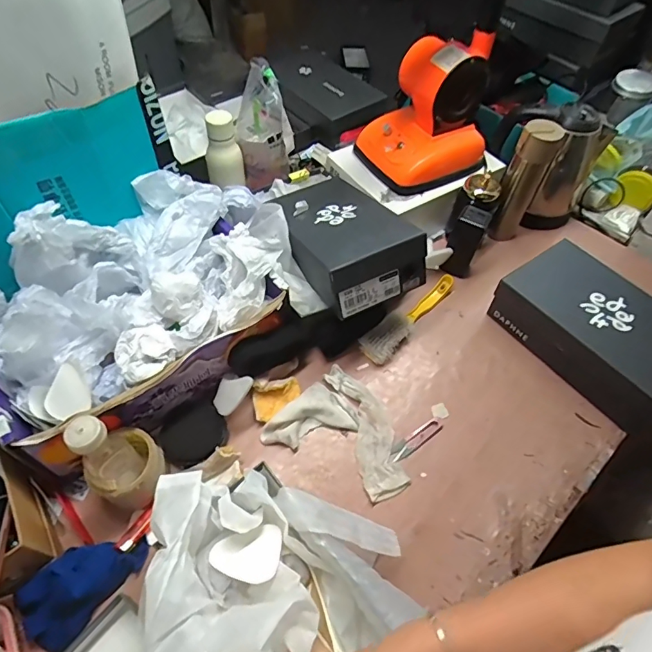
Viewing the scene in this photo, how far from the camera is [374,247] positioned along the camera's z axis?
66.6 centimetres

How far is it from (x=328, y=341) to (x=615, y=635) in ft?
1.845

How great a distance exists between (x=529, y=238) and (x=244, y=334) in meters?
0.660

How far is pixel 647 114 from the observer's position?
1.059 meters

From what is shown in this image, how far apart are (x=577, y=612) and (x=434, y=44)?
0.829 metres

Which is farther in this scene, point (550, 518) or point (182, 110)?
point (182, 110)

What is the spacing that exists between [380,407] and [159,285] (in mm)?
380

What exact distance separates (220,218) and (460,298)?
0.453m

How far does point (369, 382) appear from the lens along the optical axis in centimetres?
75.9

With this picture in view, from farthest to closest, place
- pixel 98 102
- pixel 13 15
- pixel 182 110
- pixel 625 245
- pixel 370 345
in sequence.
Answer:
pixel 182 110, pixel 625 245, pixel 370 345, pixel 98 102, pixel 13 15

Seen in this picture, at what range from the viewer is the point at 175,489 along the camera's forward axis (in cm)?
53.7

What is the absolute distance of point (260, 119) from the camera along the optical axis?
0.860 metres

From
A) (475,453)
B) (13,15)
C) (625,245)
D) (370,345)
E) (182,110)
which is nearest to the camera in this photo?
(13,15)

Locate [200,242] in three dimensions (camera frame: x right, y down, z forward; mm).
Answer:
(-196, -131, 716)

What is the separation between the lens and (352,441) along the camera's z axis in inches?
27.51

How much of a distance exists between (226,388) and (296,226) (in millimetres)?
282

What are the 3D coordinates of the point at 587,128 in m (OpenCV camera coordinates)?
(0.482, -0.363, 0.846)

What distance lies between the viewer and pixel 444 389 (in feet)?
2.458

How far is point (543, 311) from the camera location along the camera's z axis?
735 millimetres

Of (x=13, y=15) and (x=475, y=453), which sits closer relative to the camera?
(x=13, y=15)

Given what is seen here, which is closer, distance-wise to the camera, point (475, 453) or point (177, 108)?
point (475, 453)

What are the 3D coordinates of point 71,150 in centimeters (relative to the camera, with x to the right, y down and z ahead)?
(-34.3, -23.6, 61.8)

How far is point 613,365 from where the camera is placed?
67.6 centimetres
